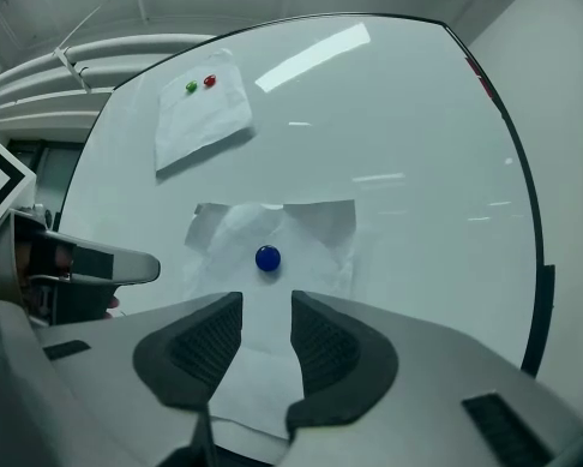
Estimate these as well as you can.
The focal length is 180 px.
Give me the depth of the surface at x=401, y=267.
Approximately 189 millimetres.

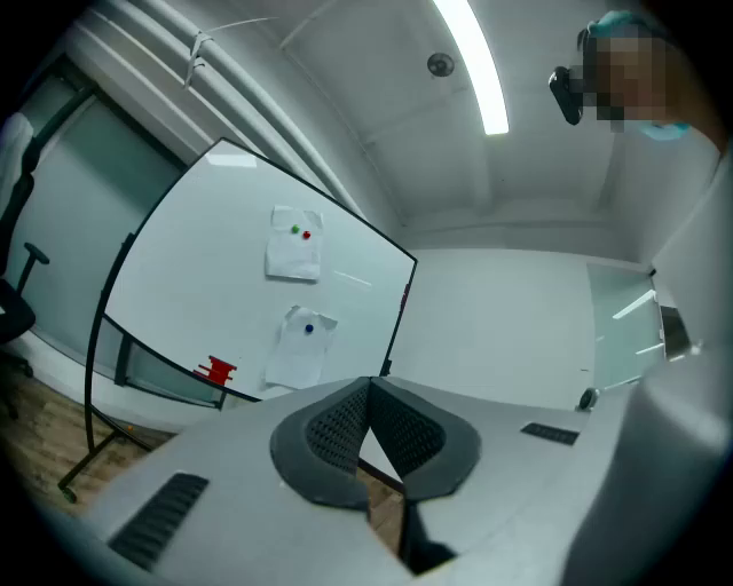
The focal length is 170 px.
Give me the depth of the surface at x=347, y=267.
Approximately 746 millimetres.

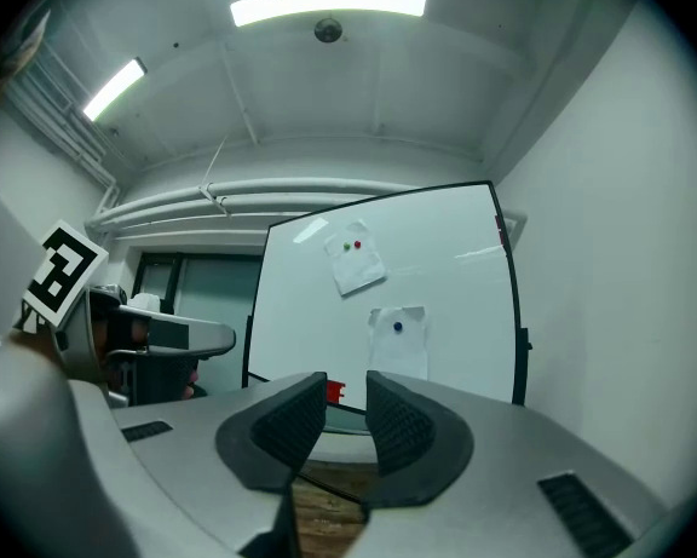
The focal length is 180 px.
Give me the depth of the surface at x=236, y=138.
Approximately 1875 millimetres.

